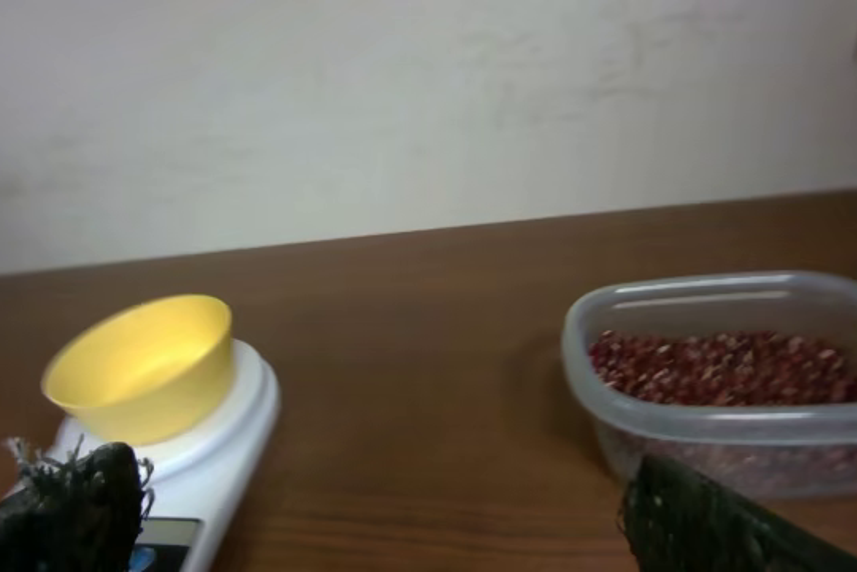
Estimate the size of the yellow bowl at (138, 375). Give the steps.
True size ≈ 10.9 cm
Edge pixels: (56, 404), (230, 346)
Size in pixels = √((230 - 56)² + (404 - 346)²) = 183 px
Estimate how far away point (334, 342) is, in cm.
45.6
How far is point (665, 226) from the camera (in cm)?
53.5
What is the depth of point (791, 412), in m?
0.210
